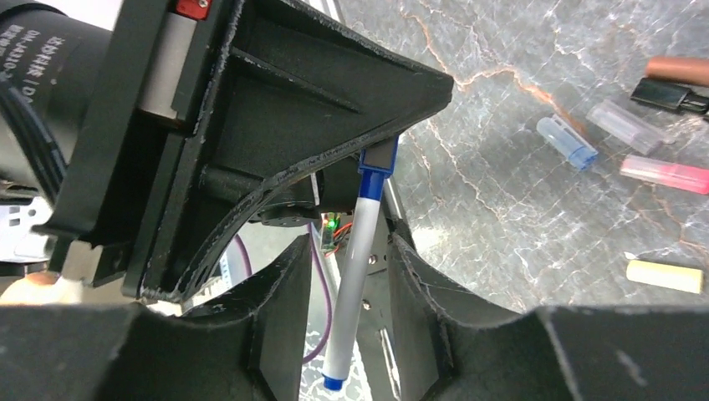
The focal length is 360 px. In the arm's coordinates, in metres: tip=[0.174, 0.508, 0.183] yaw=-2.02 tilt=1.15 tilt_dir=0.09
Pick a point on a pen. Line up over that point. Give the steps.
Pen: at (355, 276)
Where the gripper would land: (348, 242)
Gap right in the image ~ 0.013 m
Gap up in the image ~ -0.011 m
Image right, in the arm's axes = (cos(yaw), sin(yaw)) = (cos(-2.02), sin(-2.02)) = (-0.434, -0.901)
Image up, in the arm's axes = (-sin(yaw), cos(yaw)) = (0.901, -0.434)
Move = gap right * image right + gap up * image up = 0.013 * (-0.434, -0.901) + (-0.011) * (0.901, -0.434) = (-0.016, -0.007) m
Target = tip + move = (0.174, 0.508) + (-0.016, -0.007) = (0.158, 0.501) m
Distance to move = sqrt((-0.016)**2 + (-0.007)**2) = 0.017 m
Lined up before the move (within 0.02 m)? 0.017 < 0.02, so yes
